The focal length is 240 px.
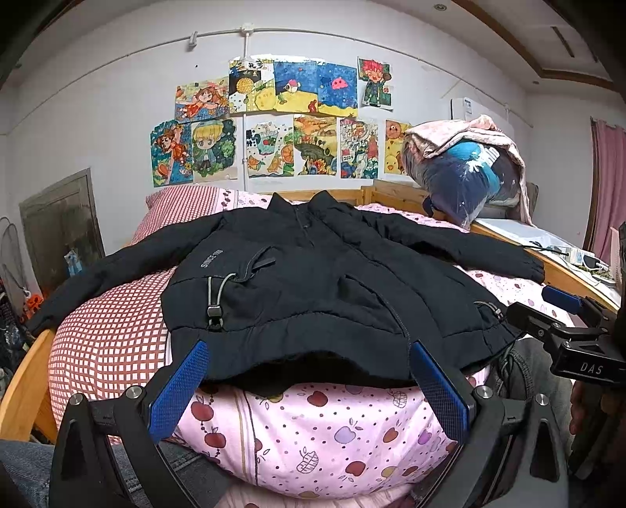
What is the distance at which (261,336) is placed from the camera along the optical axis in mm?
167

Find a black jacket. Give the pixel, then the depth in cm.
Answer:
(313,281), 24.7 cm

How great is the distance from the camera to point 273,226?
0.57 m

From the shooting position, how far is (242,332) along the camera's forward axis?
0.568 feet

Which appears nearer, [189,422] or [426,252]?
[189,422]

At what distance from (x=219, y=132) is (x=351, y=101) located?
0.79 m

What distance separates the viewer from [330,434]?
0.17m

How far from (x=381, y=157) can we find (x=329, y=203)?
3.078 feet

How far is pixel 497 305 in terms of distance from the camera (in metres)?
0.31

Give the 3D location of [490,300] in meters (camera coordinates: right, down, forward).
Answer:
(0.308, 0.051, 0.321)

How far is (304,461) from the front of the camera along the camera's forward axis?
0.505ft

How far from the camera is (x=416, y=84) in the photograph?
1.18m

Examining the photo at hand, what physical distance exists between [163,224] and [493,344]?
70.8 centimetres

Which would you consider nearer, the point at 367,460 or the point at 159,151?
the point at 367,460

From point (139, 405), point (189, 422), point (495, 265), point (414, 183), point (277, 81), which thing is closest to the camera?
point (139, 405)

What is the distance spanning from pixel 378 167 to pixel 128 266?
1.48 m

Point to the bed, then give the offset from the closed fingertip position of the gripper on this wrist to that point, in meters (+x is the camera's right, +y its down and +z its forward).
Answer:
(313, 438), offset (0.004, 0.104, 0.035)

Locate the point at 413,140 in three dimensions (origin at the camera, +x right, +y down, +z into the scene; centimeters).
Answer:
(41.7, -52.0, 79.4)

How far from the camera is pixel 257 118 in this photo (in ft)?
3.64
